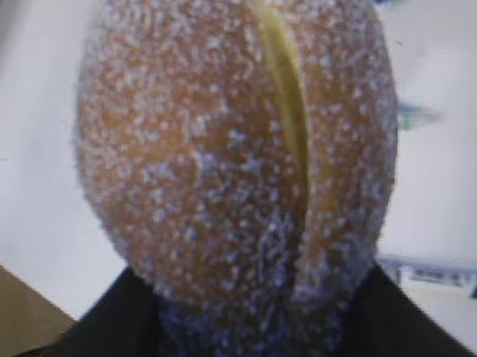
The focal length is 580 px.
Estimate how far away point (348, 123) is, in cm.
8.5
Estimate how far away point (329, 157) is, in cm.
8.4
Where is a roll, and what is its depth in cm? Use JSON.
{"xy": [236, 122], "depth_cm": 8.3}
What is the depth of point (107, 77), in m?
0.09
